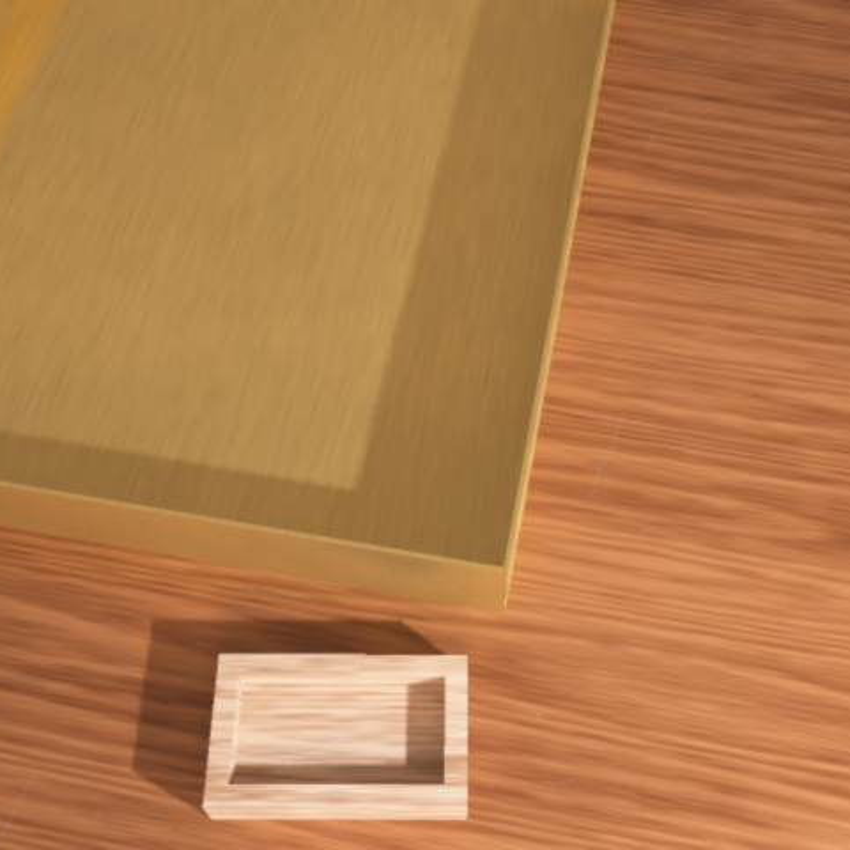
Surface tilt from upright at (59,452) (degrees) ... 90
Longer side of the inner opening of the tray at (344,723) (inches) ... 2.5
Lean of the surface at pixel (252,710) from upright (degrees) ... 90
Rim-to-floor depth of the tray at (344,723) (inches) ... 0.3
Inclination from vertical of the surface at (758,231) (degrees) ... 90
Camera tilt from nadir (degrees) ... 30
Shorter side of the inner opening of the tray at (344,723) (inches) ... 1.3
